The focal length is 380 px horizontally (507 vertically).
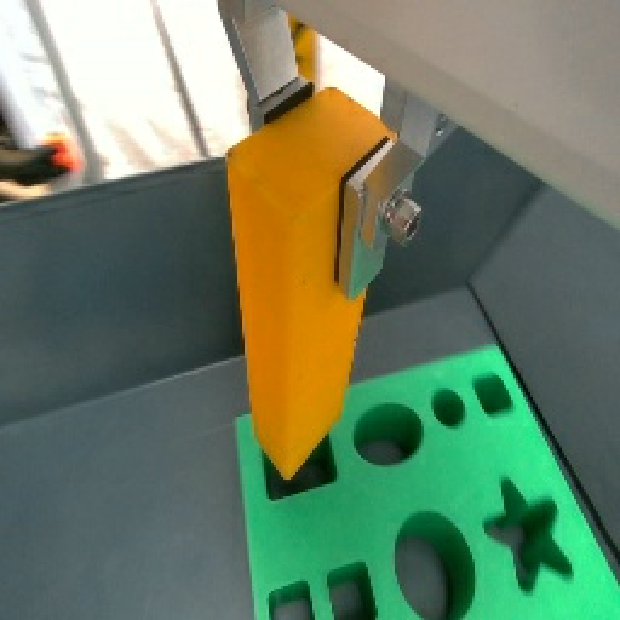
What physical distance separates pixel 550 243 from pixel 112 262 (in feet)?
1.315

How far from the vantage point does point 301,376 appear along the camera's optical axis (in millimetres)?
170

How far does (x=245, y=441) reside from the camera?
0.288m

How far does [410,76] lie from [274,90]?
0.232ft

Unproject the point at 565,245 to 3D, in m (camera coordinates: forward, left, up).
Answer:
(0.353, -0.247, 0.046)

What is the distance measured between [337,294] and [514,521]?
0.774 ft

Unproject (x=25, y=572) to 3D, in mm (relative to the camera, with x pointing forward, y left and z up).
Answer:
(290, 215, -153)

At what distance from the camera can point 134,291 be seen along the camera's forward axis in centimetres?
32.4

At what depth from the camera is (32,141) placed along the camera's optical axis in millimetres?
296

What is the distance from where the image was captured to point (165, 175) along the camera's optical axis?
11.52 inches

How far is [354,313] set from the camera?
177 mm

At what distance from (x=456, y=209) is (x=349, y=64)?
0.150 m

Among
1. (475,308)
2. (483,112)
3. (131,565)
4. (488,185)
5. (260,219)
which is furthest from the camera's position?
(475,308)

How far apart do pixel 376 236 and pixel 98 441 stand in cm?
32.0

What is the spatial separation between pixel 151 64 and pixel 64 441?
0.266 metres

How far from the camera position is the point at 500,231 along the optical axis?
0.398 metres

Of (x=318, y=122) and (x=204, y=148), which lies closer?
(x=318, y=122)

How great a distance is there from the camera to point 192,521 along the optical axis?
0.307m

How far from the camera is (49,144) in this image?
29.6 centimetres

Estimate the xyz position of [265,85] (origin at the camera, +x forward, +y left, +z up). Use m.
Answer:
(0.133, 0.013, 0.060)

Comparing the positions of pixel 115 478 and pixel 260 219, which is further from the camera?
pixel 115 478

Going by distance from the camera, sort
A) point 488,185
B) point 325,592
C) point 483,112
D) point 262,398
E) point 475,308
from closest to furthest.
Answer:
point 483,112
point 262,398
point 325,592
point 488,185
point 475,308

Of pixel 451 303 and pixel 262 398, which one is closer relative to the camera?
pixel 262 398
